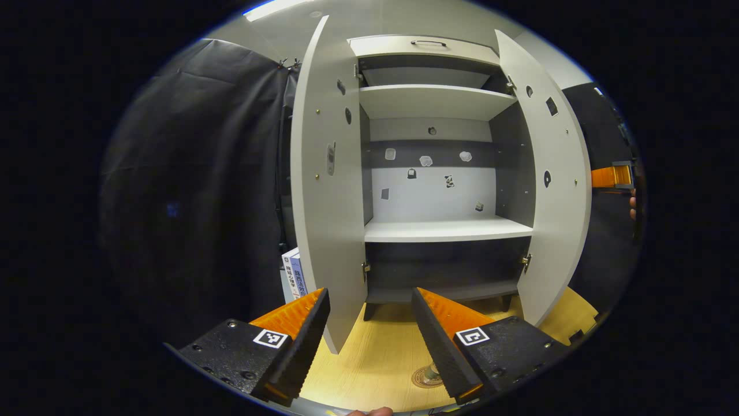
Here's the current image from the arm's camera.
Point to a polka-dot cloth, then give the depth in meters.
No polka-dot cloth in view
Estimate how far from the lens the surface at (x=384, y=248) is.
0.69 metres
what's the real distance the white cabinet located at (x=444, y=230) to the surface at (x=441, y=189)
0.26 metres
